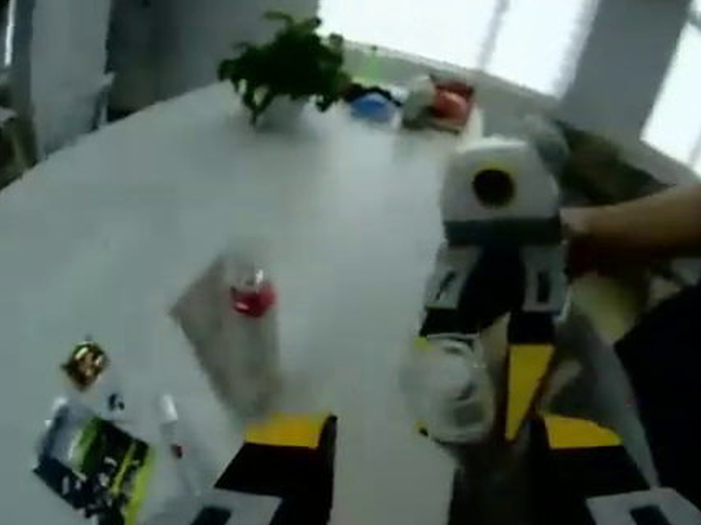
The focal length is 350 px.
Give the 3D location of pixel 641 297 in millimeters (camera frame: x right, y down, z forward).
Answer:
(1971, 255, 1780)

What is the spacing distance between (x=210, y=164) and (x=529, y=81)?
6.871 feet

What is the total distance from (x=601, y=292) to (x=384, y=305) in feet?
6.539

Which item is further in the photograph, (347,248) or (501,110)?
(501,110)

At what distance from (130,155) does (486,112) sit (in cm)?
206.6

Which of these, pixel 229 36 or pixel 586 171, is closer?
pixel 586 171

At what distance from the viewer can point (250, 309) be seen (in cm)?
28.6

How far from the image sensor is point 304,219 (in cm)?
62.3

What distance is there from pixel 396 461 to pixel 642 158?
100.78 inches

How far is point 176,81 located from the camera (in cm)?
257.0

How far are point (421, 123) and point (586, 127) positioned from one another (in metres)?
1.536

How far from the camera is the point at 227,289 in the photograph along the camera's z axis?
25.2 cm

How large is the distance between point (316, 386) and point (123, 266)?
1.177 feet

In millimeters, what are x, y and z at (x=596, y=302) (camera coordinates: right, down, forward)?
(1452, 249, 1697)

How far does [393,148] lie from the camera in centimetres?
95.7

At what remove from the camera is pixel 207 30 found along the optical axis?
2229 millimetres

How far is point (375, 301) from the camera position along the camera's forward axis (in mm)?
488

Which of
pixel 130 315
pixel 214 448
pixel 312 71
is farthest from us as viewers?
pixel 312 71

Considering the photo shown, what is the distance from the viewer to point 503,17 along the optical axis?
5.485ft

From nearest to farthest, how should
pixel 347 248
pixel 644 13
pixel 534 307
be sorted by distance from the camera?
1. pixel 534 307
2. pixel 347 248
3. pixel 644 13

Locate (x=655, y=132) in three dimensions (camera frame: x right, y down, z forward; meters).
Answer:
(2.087, -0.953, 1.620)

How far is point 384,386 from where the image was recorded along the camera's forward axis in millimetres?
384
